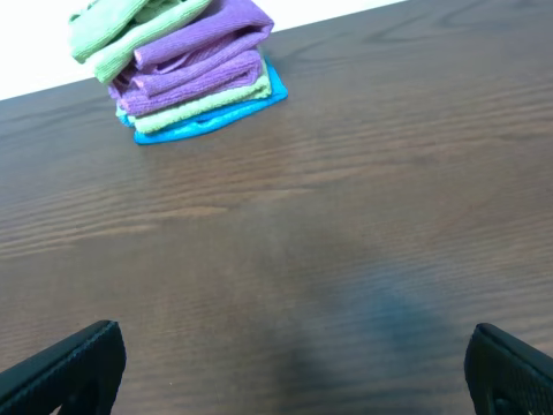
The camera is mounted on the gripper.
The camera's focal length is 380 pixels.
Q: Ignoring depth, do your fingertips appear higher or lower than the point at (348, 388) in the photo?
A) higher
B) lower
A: A) higher
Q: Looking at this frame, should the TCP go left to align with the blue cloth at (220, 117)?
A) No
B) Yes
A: B) Yes
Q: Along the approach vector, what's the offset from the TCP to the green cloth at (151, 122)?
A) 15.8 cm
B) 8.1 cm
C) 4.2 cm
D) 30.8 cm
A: D) 30.8 cm
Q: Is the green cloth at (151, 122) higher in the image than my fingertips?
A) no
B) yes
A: B) yes
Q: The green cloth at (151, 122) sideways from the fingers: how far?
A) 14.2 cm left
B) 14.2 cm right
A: A) 14.2 cm left
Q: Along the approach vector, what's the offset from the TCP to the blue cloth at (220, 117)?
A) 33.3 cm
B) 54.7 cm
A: A) 33.3 cm
